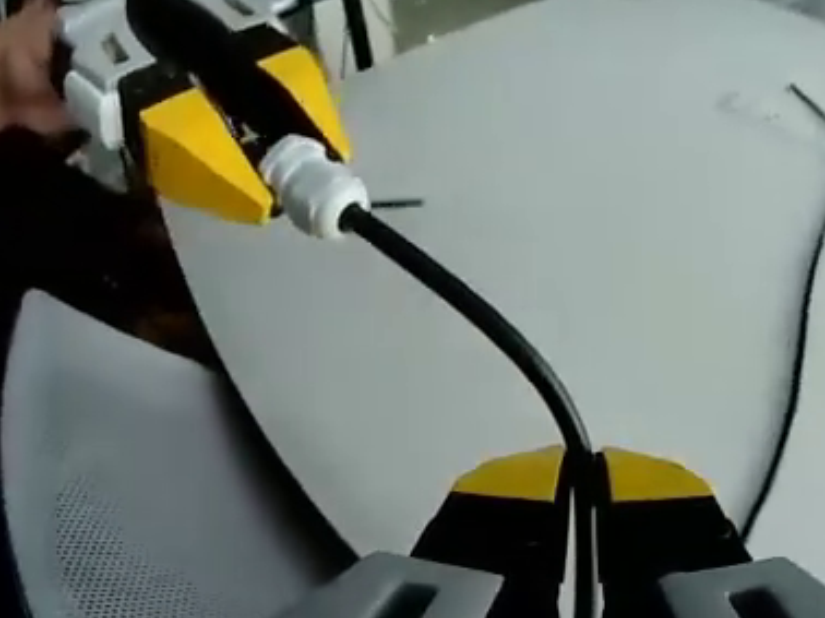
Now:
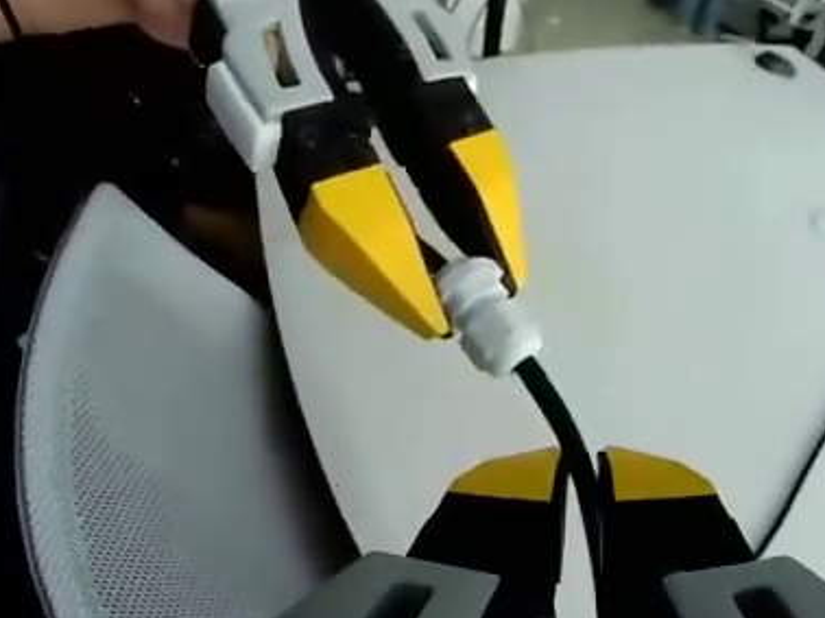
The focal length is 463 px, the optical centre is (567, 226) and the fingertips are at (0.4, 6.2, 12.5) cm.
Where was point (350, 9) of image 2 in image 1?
[171, 3]
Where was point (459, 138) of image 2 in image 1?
[265, 58]
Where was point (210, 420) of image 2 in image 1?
[189, 483]
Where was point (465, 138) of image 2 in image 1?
[271, 57]
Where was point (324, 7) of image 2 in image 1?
[146, 13]
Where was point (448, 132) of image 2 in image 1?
[255, 57]
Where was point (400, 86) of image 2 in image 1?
[212, 41]
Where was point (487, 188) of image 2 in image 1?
[296, 86]
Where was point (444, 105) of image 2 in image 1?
[251, 44]
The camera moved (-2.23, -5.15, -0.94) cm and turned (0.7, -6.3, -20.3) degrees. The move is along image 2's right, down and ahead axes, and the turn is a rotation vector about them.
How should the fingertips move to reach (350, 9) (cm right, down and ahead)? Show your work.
In image 1: (171, 3)
Lens distortion: too large to triangulate
Depth by eye ≈ 13.5 cm
Right of the camera ≈ -7.6 cm
Down from the camera ≈ -7.5 cm
Offset = (right, down, depth) − fingertips = (-7.6, -7.5, 13.5) − (0.4, 6.2, 12.5) = (-8.0, -13.7, 1.0) cm
Between the fingers? no
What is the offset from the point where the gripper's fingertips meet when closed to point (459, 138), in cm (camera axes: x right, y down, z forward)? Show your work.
In image 1: (265, 58)
Lens distortion: too large to triangulate
Depth by eye ≈ 13.2 cm
Right of the camera ≈ -3.2 cm
Down from the camera ≈ -2.6 cm
Offset = (right, down, depth) − fingertips = (-3.2, -2.6, 13.2) − (0.4, 6.2, 12.5) = (-3.6, -8.8, 0.7) cm
Between the fingers? no
